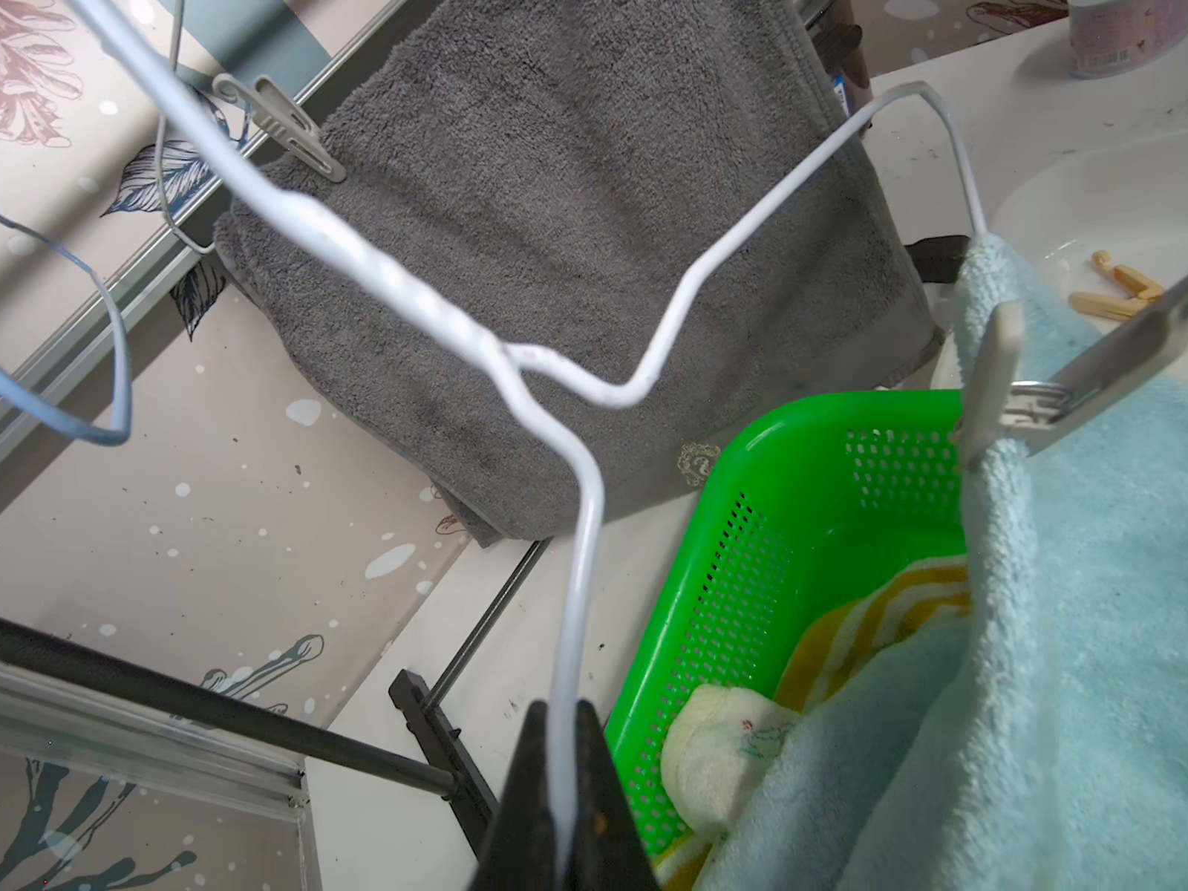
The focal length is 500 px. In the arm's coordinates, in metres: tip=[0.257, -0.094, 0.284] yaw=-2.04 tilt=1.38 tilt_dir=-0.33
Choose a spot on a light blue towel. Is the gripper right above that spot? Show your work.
Light blue towel: pixel (1088, 765)
Going straight down, the gripper lands at: (824, 874)
Error right in the image ≈ 0.090 m
Error up in the image ≈ 0.021 m
Image right, in the arm's axes = (cos(yaw), sin(yaw)) = (cos(-2.04), sin(-2.04)) = (-0.452, -0.892)
Image up, in the arm's axes = (-sin(yaw), cos(yaw)) = (0.892, -0.452)
Move = error right · image right + error up · image up = 0.090 · (-0.452, -0.892) + 0.021 · (0.892, -0.452) = (-0.022, -0.090) m
Target = tip + move = (0.257, -0.094) + (-0.022, -0.090) = (0.235, -0.184) m
Length of the move = √((-0.022)² + (-0.090)²) = 0.093 m
Lined up (within 0.02 m)? 0.093 ≥ 0.02, so no
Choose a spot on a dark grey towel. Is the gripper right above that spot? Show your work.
Dark grey towel: pixel (558, 140)
Going straight down, the gripper lands at: (824, 874)
Error right in the image ≈ 0.020 m (measured in the arm's xy plane; from this camera angle, the point appears left of the landing spot)
Error up in the image ≈ 0.302 m
Image right, in the arm's axes = (cos(yaw), sin(yaw)) = (cos(-2.04), sin(-2.04)) = (-0.452, -0.892)
Image up, in the arm's axes = (-sin(yaw), cos(yaw)) = (0.892, -0.452)
Move = error right · image right + error up · image up = 0.020 · (-0.452, -0.892) + 0.302 · (0.892, -0.452) = (0.260, -0.154) m
Target = tip + move = (0.257, -0.094) + (0.260, -0.154) = (0.517, -0.248) m
Length of the move = √(0.260² + (-0.154)²) = 0.302 m
Lined up (within 0.02 m)? 0.302 ≥ 0.02, so no
